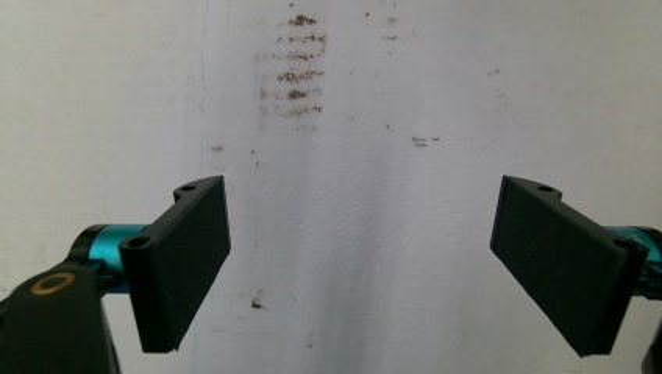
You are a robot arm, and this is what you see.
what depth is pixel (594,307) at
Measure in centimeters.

6.7 centimeters

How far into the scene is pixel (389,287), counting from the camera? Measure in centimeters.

21.0 centimeters

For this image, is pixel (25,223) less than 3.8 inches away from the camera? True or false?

false

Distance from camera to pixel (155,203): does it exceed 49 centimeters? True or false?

false

